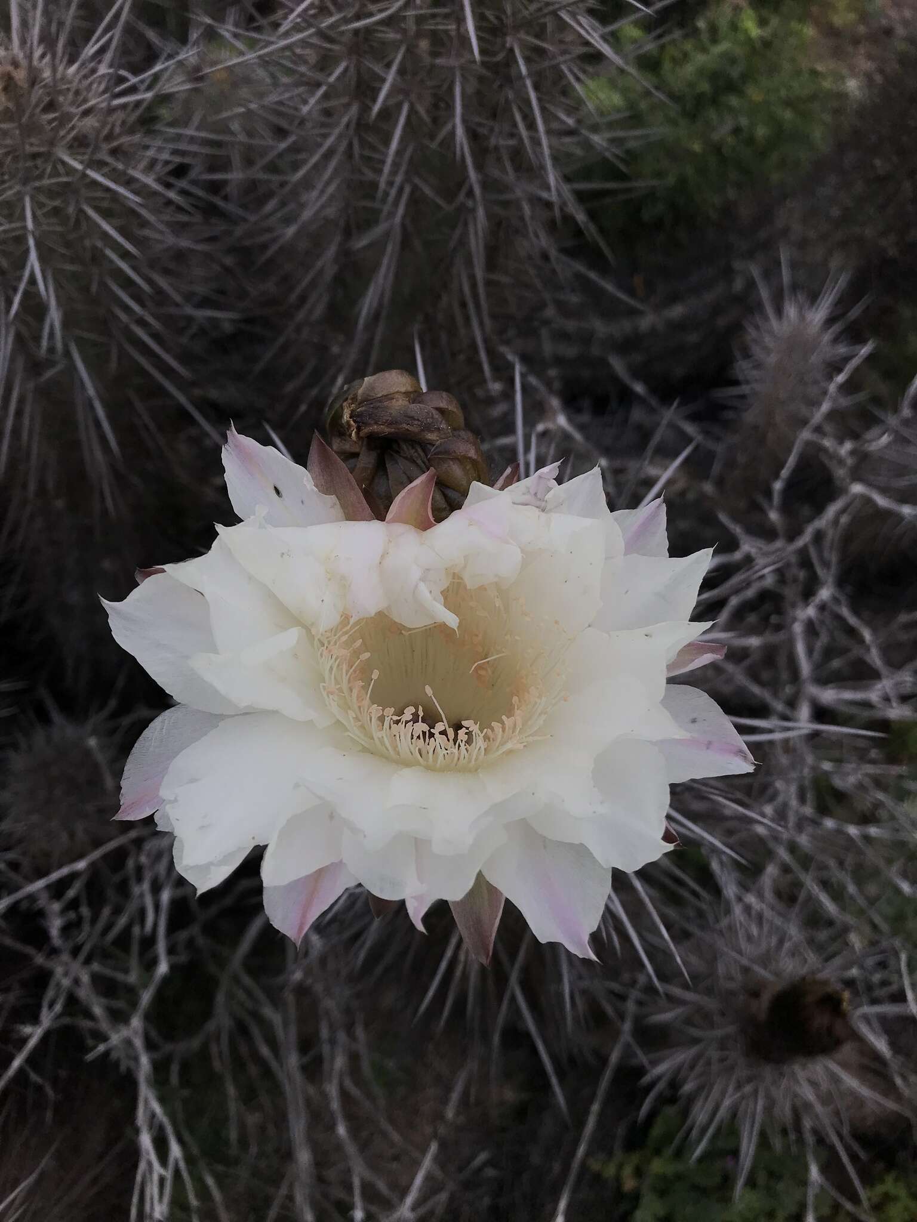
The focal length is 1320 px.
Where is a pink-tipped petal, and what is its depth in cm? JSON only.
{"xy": [550, 886], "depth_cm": 21.5}
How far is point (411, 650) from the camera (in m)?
0.261
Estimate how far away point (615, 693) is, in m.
0.216
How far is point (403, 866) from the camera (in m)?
0.206
